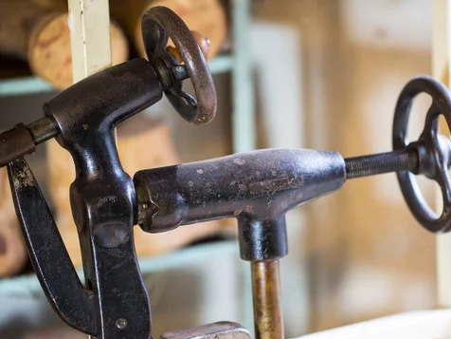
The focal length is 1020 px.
Q: distance between the metal lever arm @ <49, 253> and the spot at pixel <432, 165>? (Unit: mm) -> 369 mm.
From the camera, how far is the threaded metal rod? (Unit: mm) -> 971 mm.
Tell me if the metal shaft @ <267, 313> is beyond 2000 mm from the camera. -> No.
How far away from the viewer does the black metal handle @ <174, 69> sit? (Unit: mm) -> 862 mm.
Check if the spot at pixel <439, 18> is closer to camera than the metal lever arm. -> No.
Find the depth of the spot at pixel <432, 165>. (Unit: mm) -> 974 mm.
